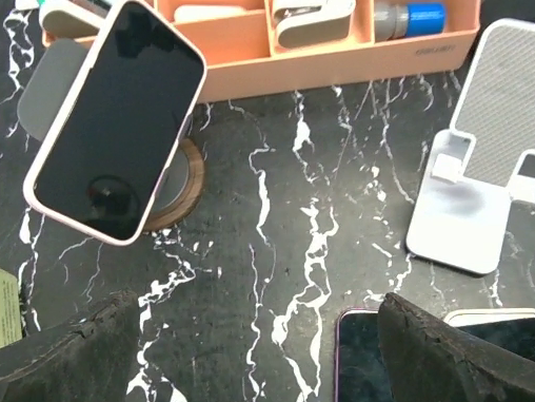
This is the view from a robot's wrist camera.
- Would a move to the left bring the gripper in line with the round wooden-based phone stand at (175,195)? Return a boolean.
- True
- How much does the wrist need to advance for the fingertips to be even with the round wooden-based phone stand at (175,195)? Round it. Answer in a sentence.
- Along the gripper's pointing direction, the round wooden-based phone stand at (175,195) lies ahead of the fingertips by 18 centimeters.
